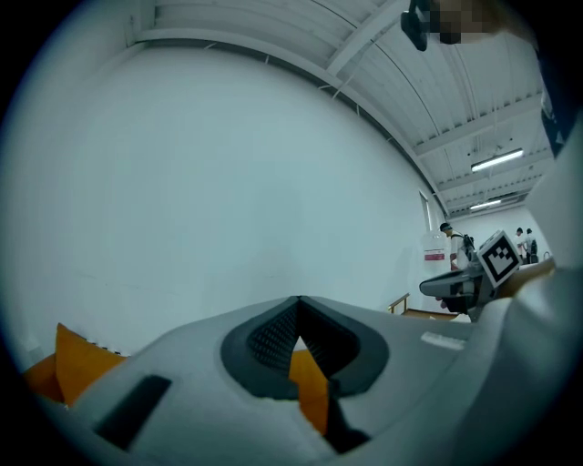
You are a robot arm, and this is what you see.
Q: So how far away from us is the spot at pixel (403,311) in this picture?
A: 0.85 m
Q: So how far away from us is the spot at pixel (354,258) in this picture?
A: 0.77 m
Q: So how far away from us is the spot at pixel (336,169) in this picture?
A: 0.83 m
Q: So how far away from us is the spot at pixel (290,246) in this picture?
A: 0.60 m
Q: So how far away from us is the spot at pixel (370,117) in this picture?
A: 1.28 m
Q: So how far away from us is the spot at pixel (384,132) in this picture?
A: 1.44 m
